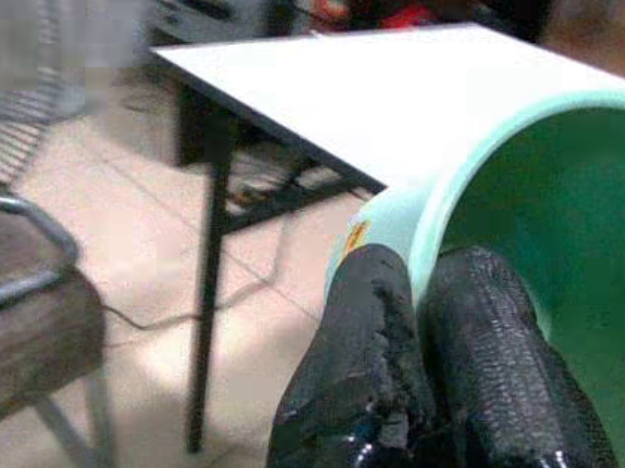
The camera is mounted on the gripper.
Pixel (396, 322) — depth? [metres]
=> Roughly 0.066 metres from the viewpoint.
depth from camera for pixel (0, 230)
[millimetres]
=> Looks like 743 millimetres.
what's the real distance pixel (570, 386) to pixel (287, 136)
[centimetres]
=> The distance is about 50.8 centimetres.
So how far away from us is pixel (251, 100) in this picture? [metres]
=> I'd say 0.592 metres.
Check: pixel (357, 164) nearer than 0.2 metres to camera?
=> no
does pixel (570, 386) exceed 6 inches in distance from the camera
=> no
